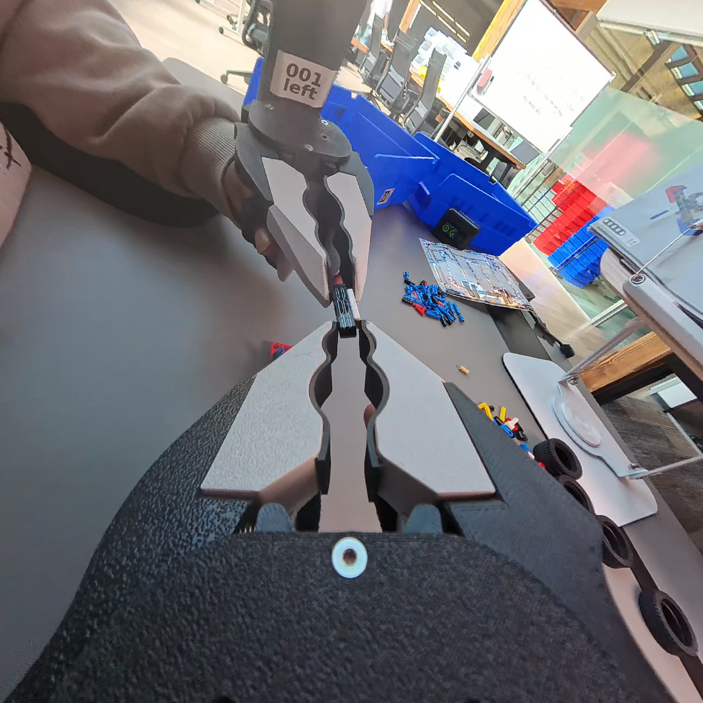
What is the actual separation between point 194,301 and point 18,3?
234mm

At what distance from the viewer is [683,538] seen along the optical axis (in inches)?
14.33

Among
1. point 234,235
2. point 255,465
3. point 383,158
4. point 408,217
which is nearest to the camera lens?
point 255,465

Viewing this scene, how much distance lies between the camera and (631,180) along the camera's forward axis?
3.61 metres

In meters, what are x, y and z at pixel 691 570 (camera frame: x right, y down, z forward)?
(0.381, 0.246, 0.331)

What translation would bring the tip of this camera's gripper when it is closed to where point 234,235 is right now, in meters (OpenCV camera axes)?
(-0.123, -0.108, 0.157)

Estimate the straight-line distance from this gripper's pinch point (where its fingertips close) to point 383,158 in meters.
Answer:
0.34

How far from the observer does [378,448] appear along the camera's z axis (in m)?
0.07

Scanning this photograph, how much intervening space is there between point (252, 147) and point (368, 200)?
7.8 cm

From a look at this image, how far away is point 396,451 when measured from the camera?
0.07 m

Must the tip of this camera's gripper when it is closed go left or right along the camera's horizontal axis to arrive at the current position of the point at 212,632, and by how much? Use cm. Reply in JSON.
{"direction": "left", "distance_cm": 2.0}

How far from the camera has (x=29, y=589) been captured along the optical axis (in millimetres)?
118

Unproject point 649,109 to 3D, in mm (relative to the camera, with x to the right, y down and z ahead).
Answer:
(3613, -2933, 3577)

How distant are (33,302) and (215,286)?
0.364 feet

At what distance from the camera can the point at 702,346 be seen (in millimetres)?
268

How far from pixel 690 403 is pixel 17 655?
4438 mm

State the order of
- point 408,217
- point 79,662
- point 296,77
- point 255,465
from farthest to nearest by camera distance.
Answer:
1. point 408,217
2. point 296,77
3. point 255,465
4. point 79,662

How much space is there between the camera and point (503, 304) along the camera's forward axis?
0.49 meters

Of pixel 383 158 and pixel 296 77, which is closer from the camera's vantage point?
pixel 296 77

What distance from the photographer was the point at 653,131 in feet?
11.46

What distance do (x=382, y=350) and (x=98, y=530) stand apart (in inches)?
6.10

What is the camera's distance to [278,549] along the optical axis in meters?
0.05

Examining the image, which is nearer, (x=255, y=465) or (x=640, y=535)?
(x=255, y=465)

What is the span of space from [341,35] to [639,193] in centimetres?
514.0

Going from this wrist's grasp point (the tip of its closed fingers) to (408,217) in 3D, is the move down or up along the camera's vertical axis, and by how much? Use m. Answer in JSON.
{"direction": "up", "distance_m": 0.258}

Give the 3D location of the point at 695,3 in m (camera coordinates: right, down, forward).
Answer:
(3.780, -3.820, 3.241)
